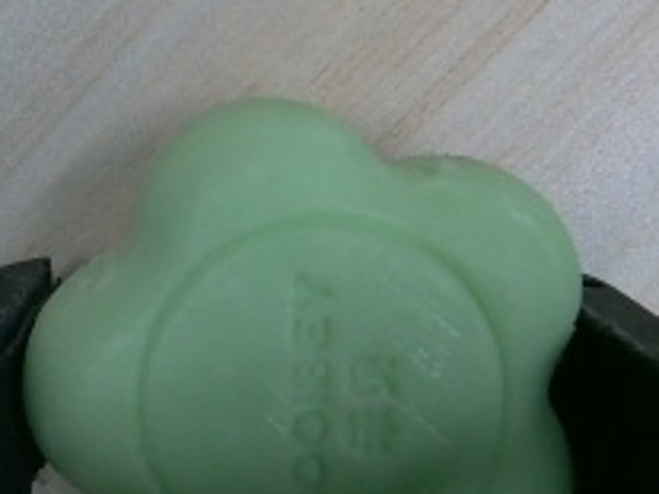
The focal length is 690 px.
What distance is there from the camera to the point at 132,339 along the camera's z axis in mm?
67

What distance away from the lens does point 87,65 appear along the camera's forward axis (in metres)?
0.100

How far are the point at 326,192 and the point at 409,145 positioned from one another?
0.044 metres

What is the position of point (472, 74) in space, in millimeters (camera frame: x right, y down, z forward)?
(21, -26, 110)

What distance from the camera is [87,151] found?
0.101 m

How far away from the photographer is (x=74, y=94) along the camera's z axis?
0.328 ft

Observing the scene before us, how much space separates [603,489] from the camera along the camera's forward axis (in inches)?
3.25

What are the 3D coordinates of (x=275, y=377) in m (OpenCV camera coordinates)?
(-0.006, 0.013, 0.069)

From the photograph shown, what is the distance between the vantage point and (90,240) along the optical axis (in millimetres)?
102

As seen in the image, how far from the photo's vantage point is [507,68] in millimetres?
110

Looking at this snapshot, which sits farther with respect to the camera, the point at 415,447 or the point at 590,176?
the point at 590,176

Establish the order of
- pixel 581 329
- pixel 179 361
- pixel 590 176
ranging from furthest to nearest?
pixel 590 176, pixel 581 329, pixel 179 361

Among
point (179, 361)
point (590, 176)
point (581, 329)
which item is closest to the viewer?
point (179, 361)

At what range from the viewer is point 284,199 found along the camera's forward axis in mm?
67

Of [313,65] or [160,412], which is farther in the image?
[313,65]

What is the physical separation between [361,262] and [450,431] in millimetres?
20

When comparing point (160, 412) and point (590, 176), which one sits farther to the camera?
point (590, 176)

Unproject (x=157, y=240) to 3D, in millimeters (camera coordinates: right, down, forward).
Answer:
(-17, -1, 68)

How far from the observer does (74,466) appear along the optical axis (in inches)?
2.73

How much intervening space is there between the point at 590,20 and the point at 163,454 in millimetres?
90

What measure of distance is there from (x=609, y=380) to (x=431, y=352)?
0.94 inches

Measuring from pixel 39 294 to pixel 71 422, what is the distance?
0.88 inches

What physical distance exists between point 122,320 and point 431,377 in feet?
0.104
